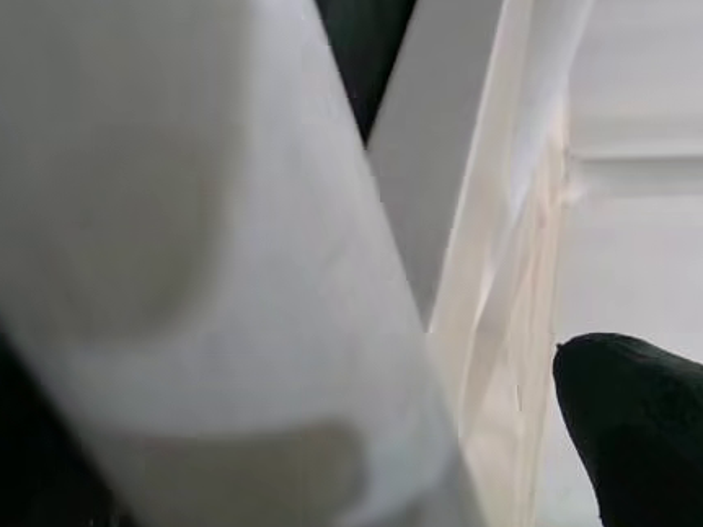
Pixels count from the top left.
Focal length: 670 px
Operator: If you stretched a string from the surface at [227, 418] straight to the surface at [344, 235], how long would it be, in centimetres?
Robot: 2.5 centimetres
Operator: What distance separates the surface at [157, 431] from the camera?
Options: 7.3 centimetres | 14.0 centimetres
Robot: 7.3 centimetres
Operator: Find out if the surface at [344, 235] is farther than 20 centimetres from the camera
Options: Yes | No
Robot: No
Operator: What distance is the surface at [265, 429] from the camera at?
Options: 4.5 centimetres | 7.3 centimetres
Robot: 7.3 centimetres
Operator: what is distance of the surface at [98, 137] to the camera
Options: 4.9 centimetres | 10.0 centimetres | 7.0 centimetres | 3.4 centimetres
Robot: 7.0 centimetres
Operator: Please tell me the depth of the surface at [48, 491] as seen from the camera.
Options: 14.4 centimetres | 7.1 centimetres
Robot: 7.1 centimetres
